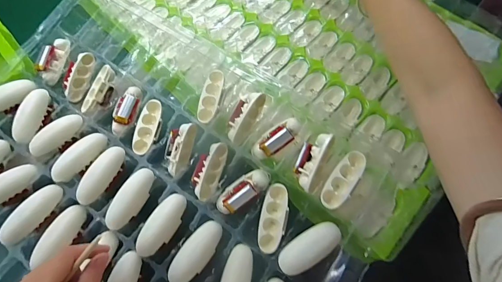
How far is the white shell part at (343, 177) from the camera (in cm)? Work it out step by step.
Endpoints: (360, 152), (326, 208)
Actual size ≈ 6.6 cm
Apparent size = √((360 − 326)² + (208 − 152)²) = 66 px
Focal length ≈ 290 px
Distance from the camera = focal length × actual size / apparent size = 290 × 6.6 / 66 = 29.0 cm
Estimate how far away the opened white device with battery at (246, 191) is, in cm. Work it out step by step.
Endpoints: (217, 209), (266, 172)
Actual size ≈ 6.5 cm
Apparent size = √((266 − 217)² + (209 − 172)²) = 61 px
Distance from the camera = focal length × actual size / apparent size = 290 × 6.5 / 61 = 30.9 cm
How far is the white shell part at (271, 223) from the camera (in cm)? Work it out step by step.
Endpoints: (280, 183), (266, 254)
Actual size ≈ 7.3 cm
Apparent size = √((280 − 266)² + (254 − 183)²) = 72 px
Distance from the camera = focal length × actual size / apparent size = 290 × 7.3 / 72 = 29.4 cm
